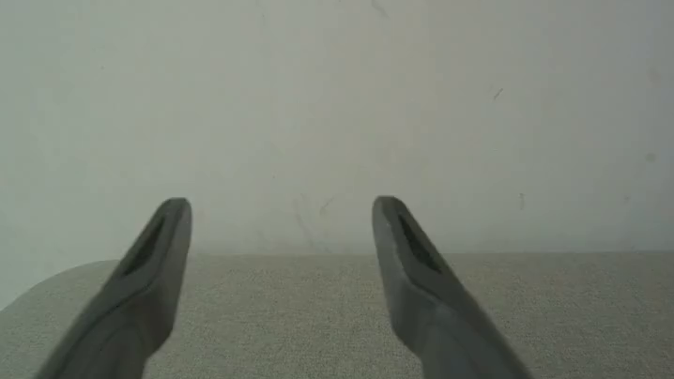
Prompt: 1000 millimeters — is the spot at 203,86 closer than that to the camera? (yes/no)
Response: yes

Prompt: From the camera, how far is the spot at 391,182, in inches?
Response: It's about 22.0 inches away.

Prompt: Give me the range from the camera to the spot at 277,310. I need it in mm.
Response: Maybe 375 millimeters.

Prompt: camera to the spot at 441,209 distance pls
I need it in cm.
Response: The spot at 441,209 sits about 56.8 centimeters away.

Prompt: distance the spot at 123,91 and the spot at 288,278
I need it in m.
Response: Around 0.321 meters.

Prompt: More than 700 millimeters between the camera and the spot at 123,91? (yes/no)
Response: no

